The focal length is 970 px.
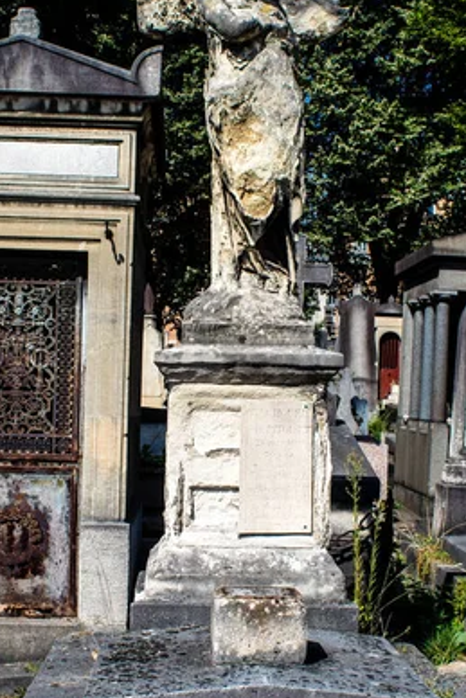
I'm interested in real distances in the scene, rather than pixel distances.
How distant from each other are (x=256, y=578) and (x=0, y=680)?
7.17 ft

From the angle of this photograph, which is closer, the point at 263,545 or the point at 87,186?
the point at 263,545

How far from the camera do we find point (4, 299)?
618 centimetres

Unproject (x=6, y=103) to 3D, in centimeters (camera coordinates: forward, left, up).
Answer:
(610, 140, 151)

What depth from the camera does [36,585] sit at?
241 inches

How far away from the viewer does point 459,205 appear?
68.7 feet

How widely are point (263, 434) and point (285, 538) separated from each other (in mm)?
485

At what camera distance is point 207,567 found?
14.0ft

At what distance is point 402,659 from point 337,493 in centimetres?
328

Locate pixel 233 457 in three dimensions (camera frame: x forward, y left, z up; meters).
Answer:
(4.38, 0.00, -0.50)

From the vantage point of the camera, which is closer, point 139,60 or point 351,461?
point 351,461

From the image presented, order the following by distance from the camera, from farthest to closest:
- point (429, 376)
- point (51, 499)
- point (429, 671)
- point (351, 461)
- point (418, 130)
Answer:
point (418, 130) → point (429, 376) → point (51, 499) → point (351, 461) → point (429, 671)

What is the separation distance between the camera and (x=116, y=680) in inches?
108

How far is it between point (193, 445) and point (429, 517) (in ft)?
19.8

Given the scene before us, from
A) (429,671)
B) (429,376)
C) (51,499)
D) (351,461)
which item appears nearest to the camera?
(429,671)

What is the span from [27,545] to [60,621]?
0.52m

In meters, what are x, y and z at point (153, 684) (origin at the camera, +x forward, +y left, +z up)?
(2.69, 0.22, -0.94)

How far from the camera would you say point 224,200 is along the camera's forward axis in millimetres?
4715

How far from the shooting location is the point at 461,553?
726cm

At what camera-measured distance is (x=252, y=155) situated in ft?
15.1

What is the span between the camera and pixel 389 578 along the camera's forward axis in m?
6.29

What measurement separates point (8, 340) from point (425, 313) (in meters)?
7.82

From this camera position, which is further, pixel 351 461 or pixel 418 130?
pixel 418 130
